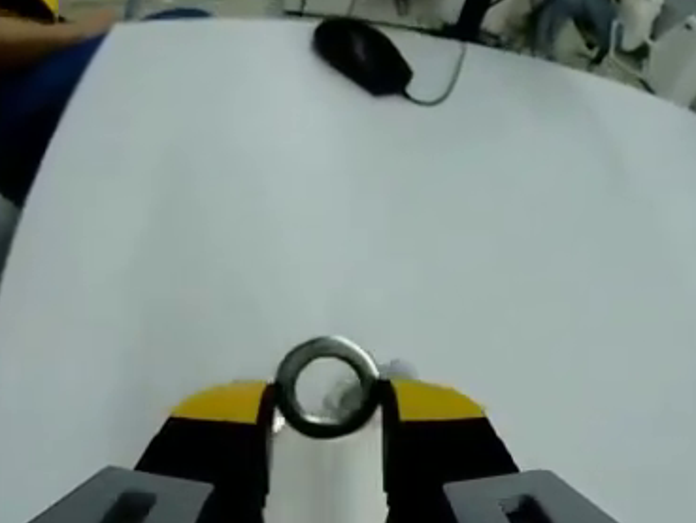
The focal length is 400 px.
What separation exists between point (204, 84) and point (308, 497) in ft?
1.048

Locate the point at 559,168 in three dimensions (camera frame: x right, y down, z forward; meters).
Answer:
(0.207, -0.082, 0.343)

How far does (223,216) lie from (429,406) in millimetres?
197

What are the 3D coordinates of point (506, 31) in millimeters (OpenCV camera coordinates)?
(906, -1221, 1812)

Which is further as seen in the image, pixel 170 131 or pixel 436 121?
pixel 436 121

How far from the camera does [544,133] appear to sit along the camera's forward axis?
0.366 m

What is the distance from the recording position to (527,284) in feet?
0.888

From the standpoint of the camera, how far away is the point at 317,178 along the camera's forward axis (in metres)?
0.279

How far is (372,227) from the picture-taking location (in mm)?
268

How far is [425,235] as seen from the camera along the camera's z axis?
0.273 metres

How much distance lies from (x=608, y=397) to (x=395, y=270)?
191 millimetres

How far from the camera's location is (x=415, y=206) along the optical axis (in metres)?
0.284

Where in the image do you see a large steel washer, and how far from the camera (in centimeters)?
(325,386), 21.2 centimeters

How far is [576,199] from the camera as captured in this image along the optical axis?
1.072ft

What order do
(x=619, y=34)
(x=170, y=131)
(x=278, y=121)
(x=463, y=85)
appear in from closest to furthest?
(x=170, y=131) → (x=278, y=121) → (x=463, y=85) → (x=619, y=34)

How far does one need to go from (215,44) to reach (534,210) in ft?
1.099

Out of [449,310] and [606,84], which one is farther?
[606,84]

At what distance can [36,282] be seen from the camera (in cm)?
19.8
